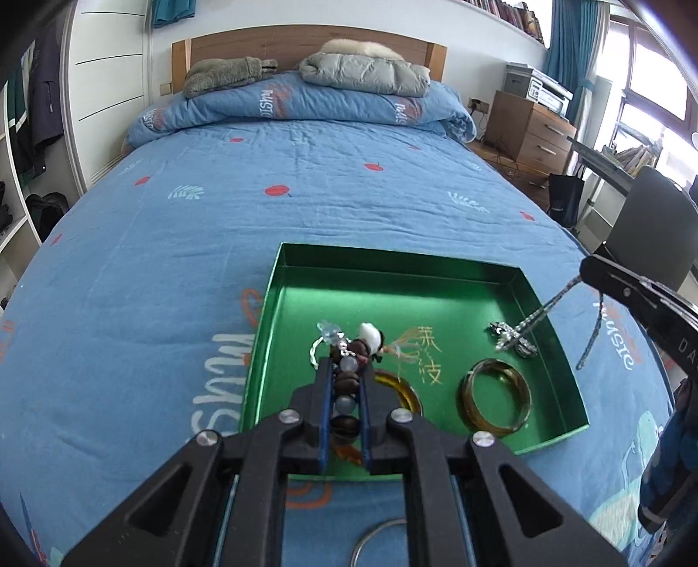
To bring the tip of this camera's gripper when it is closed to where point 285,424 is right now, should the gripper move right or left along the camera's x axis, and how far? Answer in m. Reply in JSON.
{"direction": "left", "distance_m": 0.017}

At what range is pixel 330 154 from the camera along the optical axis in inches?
23.67

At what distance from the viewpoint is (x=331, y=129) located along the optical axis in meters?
0.795

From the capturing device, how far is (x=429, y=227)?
1.336 feet

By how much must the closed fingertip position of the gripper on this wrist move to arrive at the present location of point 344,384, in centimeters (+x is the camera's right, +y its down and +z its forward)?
(0.0, 0.2, -2.5)

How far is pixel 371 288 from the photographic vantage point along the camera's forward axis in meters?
0.284

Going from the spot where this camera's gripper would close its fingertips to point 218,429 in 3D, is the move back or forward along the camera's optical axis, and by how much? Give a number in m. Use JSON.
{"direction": "forward", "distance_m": 0.038}

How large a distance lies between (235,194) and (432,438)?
18.08 inches

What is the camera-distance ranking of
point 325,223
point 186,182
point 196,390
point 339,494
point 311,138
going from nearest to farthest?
point 339,494 < point 196,390 < point 325,223 < point 186,182 < point 311,138

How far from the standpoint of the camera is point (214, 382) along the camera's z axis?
0.195 m

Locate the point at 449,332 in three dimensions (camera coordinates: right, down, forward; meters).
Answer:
(0.105, 0.039, 0.255)

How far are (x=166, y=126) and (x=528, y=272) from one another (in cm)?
127.6

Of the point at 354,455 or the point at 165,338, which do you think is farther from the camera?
the point at 165,338

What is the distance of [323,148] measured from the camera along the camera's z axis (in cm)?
62.8

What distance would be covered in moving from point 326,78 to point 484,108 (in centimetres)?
122.6

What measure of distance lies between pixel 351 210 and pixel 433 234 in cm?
13.3

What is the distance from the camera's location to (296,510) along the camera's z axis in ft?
0.451

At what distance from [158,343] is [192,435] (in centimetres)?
10.2

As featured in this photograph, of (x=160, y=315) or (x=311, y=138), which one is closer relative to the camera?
(x=160, y=315)

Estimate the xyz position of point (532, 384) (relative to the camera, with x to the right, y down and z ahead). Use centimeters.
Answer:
(19.4, 9.4, 21.7)

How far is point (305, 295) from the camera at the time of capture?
27.0 centimetres

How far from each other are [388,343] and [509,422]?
140mm

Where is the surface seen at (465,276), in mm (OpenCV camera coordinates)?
(147, -22, 305)

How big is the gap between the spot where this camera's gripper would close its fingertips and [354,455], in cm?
8.2

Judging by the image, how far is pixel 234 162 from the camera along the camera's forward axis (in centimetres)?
52.4

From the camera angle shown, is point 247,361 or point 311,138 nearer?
point 247,361

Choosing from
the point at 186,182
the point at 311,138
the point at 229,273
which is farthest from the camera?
the point at 311,138
